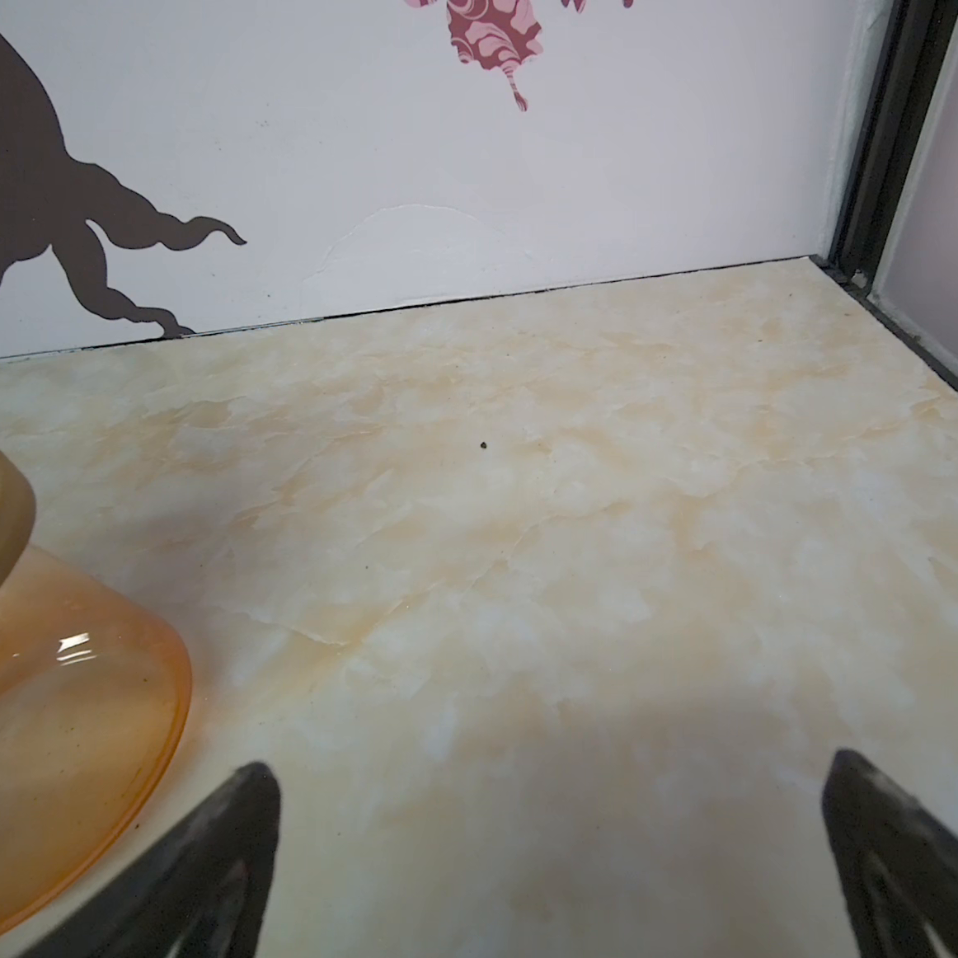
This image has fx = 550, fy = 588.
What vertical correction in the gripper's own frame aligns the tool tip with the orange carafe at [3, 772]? Down: 3.5 in.
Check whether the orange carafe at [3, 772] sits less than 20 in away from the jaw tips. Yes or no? Yes.
